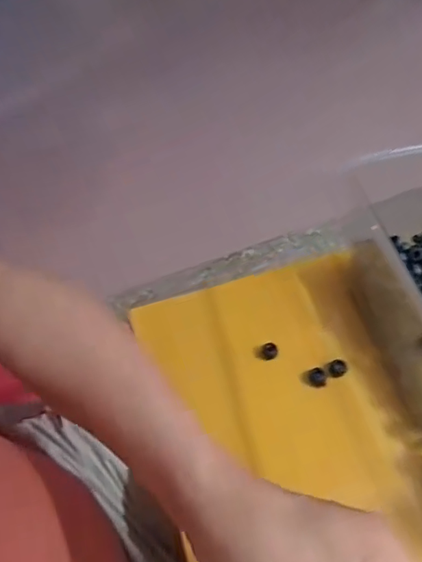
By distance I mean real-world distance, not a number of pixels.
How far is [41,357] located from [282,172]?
102.0 cm

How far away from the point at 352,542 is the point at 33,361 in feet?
0.732

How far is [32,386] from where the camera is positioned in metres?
0.331

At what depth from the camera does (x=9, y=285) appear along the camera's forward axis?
13.39 inches

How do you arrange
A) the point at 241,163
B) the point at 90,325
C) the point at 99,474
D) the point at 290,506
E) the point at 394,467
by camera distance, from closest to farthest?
the point at 290,506 < the point at 90,325 < the point at 394,467 < the point at 99,474 < the point at 241,163

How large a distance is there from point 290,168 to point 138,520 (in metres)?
1.002

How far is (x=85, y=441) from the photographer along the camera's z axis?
46.6cm

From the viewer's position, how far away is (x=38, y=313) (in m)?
0.335

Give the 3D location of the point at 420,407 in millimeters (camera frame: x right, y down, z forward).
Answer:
(178, 107, 418)

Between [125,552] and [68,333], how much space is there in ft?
0.672

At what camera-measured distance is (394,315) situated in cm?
44.1

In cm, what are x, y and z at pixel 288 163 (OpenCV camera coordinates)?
(19.8, -30.1, 124.4)

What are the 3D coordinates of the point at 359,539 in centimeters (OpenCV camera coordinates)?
(6.7, 11.7, 22.5)

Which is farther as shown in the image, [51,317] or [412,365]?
[412,365]

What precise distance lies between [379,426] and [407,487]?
0.161 ft

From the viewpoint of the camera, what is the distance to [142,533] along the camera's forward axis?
44.0 centimetres

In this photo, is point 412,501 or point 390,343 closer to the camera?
point 412,501

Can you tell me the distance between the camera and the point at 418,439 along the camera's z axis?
1.346 ft

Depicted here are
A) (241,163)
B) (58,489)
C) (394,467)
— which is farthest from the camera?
(241,163)

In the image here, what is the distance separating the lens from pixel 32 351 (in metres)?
0.332

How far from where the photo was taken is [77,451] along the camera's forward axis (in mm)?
460

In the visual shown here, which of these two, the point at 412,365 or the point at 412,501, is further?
the point at 412,365

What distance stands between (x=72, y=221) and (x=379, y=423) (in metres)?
0.406
